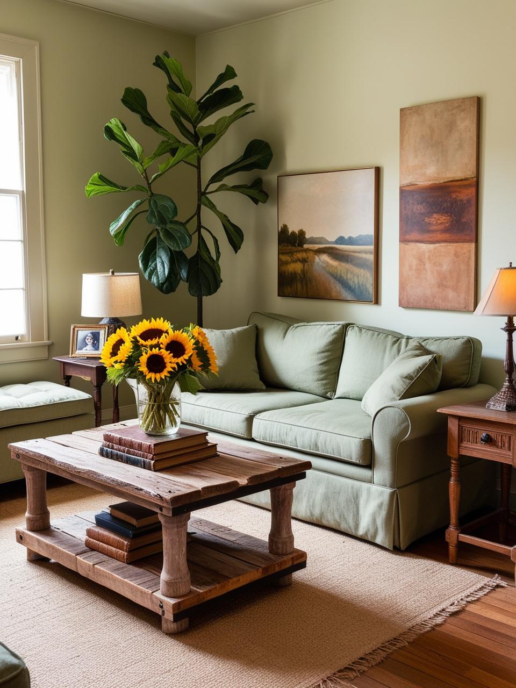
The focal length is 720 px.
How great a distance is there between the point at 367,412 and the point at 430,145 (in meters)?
1.57

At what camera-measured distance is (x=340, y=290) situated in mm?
4594

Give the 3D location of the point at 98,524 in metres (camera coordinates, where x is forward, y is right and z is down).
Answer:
(2.92, -0.65, 0.73)

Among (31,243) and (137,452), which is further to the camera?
(31,243)

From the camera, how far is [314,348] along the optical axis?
14.0 feet

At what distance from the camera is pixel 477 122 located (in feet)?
12.4

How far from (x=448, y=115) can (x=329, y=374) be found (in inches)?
62.2

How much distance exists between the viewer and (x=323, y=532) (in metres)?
3.47

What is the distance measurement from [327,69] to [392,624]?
338 centimetres

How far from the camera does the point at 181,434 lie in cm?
285

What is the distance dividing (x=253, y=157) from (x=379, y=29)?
1.11 m

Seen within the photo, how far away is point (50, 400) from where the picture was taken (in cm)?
409

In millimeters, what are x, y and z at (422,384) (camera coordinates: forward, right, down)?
(3404, 780, 190)

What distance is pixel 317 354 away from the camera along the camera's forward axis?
423 cm

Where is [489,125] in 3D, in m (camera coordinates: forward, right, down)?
(3.77, 1.21, -1.14)

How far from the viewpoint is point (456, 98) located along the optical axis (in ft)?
12.8

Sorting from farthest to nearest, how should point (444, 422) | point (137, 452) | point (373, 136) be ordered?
1. point (373, 136)
2. point (444, 422)
3. point (137, 452)

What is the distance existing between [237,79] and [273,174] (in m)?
0.77

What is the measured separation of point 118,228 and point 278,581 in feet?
8.42

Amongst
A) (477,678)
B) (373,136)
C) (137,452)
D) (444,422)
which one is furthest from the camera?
(373,136)

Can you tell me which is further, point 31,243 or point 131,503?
point 31,243

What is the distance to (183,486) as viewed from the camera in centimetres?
248

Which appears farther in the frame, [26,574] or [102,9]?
[102,9]
